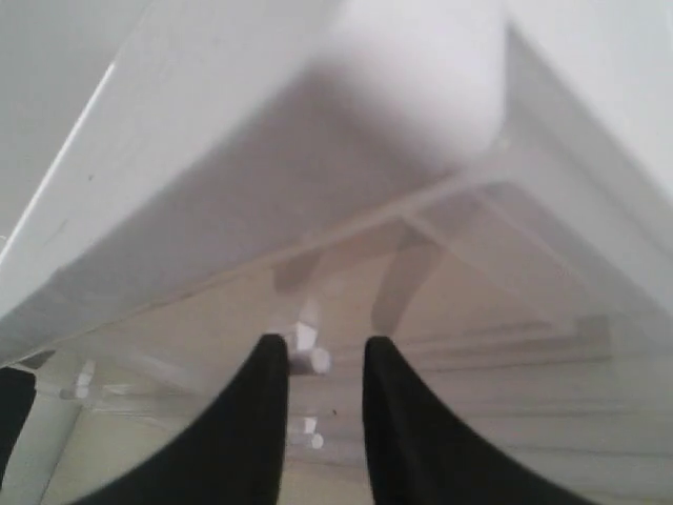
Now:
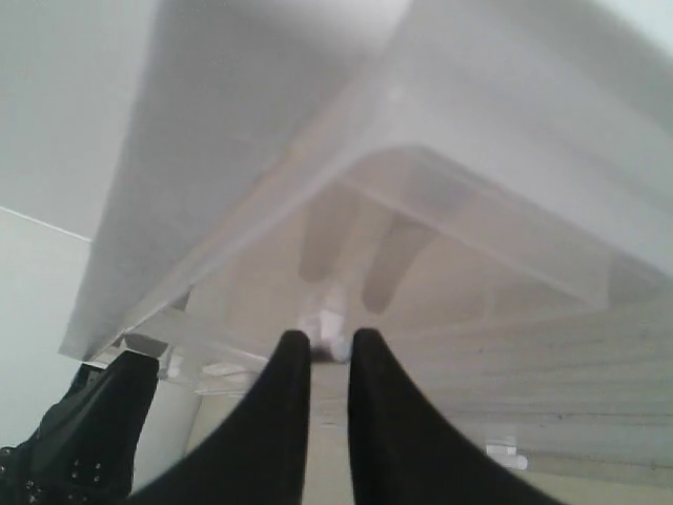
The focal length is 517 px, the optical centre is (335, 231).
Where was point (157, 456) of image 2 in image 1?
[15, 475]
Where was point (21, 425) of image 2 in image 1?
out of view
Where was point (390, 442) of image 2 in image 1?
on the gripper
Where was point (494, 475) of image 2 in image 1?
on the gripper
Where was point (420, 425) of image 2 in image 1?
on the gripper
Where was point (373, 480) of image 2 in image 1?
on the gripper
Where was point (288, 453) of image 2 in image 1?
on the gripper
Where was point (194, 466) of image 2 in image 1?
on the gripper
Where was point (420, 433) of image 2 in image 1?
on the gripper
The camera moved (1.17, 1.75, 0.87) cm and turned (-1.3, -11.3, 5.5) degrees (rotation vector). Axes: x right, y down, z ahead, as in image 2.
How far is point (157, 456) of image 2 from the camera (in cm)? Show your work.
Same point in image 1: (15, 475)
Lens distortion: small
Without the rotation = (15, 475) rotated by (1.3, 11.3, -5.5) degrees = (165, 462)
Disparity in x = 165 − 157 = 8 px, too small to triangulate
Depth by eye ≈ 86.5 cm
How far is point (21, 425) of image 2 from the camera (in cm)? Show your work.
Same point in image 1: out of view, so can't triangulate
Depth by eye ≈ 80.4 cm
